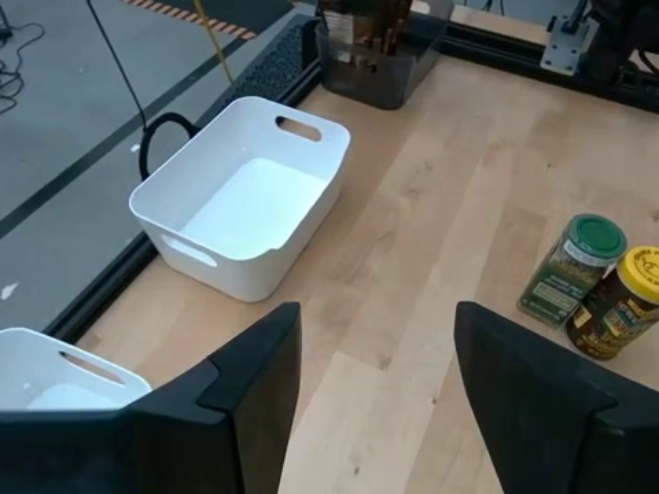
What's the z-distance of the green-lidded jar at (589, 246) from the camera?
Approximately 33.9 cm

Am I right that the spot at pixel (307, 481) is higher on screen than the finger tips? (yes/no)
No

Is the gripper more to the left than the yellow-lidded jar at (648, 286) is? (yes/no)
Yes

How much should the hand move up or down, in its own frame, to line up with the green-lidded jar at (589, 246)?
Down: 5.6 cm

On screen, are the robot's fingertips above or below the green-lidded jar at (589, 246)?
Below

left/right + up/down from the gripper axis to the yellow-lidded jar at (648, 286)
Right: 21.5 cm, down: 7.6 cm

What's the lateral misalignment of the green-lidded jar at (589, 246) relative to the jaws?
Right: 18.4 cm

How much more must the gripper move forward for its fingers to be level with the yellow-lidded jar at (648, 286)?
Approximately 19.4 cm

